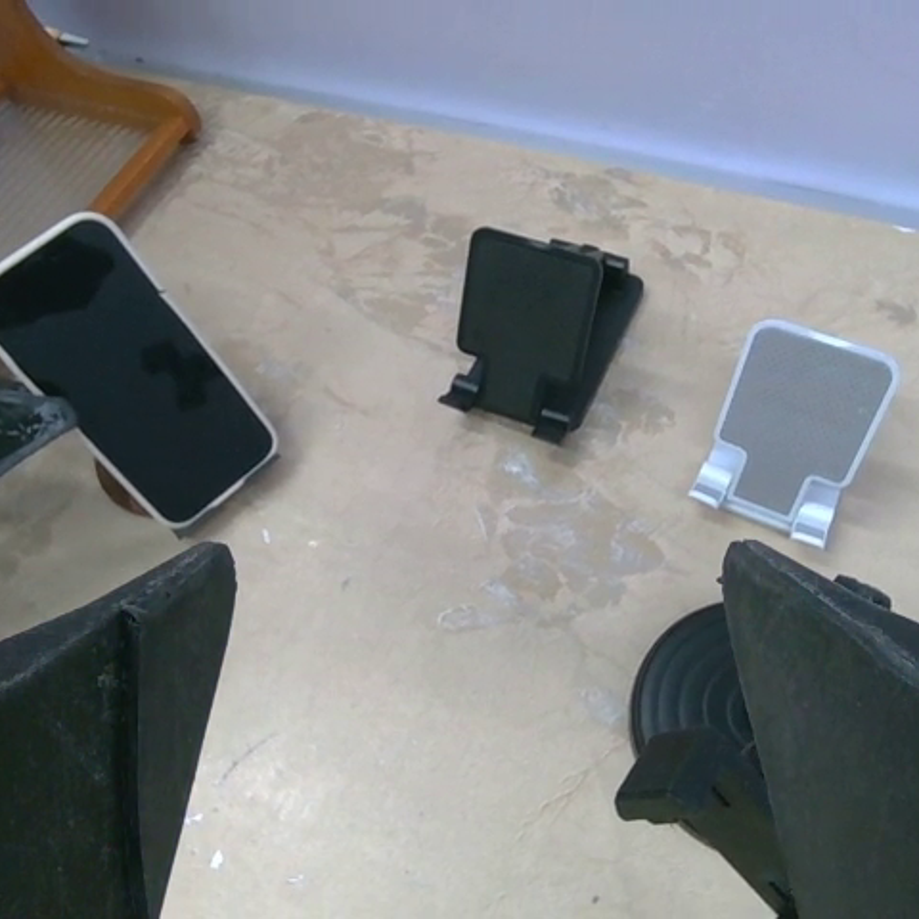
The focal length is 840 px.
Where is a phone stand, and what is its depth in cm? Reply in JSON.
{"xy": [552, 291], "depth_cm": 40.1}
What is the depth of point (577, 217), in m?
0.535
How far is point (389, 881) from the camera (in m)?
0.352
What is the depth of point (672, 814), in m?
0.202
